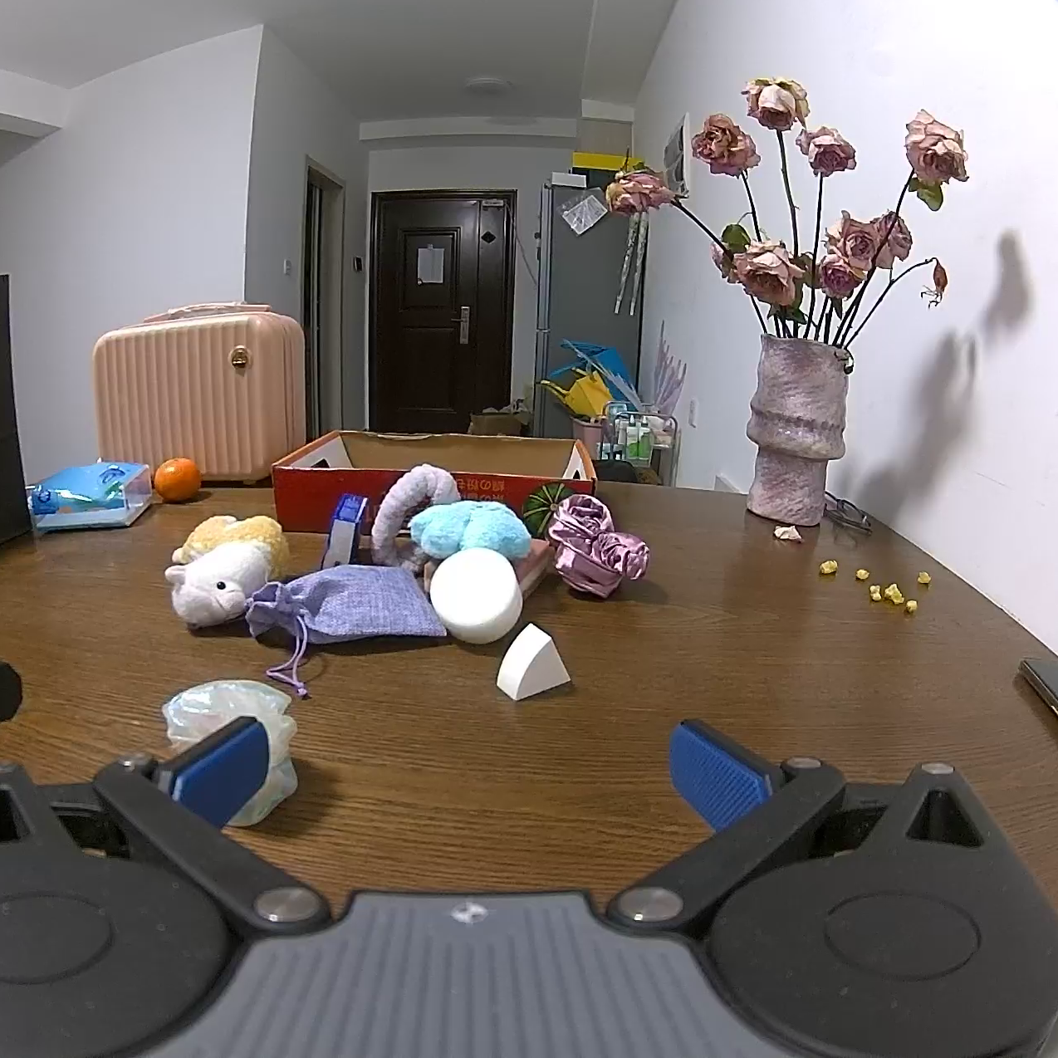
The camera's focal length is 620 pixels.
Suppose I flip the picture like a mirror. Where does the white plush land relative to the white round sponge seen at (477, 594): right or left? Right.
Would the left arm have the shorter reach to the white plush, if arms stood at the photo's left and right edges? Yes.
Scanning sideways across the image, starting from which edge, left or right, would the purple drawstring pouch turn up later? Right.
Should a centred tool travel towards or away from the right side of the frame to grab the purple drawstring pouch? Away from.
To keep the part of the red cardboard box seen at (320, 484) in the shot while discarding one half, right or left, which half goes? Right.
